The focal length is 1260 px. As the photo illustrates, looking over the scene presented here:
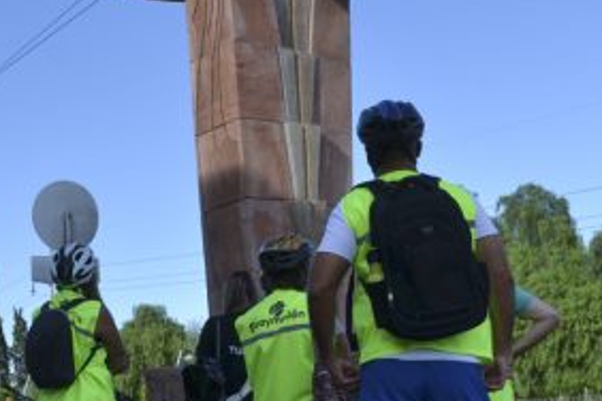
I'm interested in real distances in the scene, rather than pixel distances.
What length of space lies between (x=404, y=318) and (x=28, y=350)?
8.82ft

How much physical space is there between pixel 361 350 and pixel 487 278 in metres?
0.51

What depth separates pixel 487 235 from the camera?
4510 mm

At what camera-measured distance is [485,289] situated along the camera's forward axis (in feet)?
14.3

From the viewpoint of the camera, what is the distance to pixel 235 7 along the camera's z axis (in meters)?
12.1

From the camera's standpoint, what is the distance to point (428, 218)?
4354 mm

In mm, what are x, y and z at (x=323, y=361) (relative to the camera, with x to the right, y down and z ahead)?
(83, 593, 4631)

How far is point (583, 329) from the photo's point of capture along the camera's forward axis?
52796mm

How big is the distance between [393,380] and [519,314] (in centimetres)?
179

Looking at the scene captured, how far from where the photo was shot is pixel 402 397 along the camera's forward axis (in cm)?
429

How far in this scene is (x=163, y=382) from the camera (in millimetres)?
11193

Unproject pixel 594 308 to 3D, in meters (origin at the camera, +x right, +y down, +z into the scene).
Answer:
(12.39, 4.54, 52.97)

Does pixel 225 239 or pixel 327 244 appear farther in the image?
pixel 225 239

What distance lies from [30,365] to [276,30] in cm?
663

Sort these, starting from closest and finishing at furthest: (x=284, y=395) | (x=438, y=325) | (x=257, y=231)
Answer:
1. (x=438, y=325)
2. (x=284, y=395)
3. (x=257, y=231)

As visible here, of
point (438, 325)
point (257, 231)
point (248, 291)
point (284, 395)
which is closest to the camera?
point (438, 325)

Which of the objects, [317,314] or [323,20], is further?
[323,20]

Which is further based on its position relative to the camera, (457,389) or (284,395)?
(284,395)

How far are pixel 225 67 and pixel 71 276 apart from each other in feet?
18.8

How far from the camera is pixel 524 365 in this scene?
2152 inches

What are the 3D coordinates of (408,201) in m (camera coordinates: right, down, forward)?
(0.38, 0.00, 4.39)

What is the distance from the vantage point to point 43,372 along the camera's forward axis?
6246 mm

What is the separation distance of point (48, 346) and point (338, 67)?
7.14m
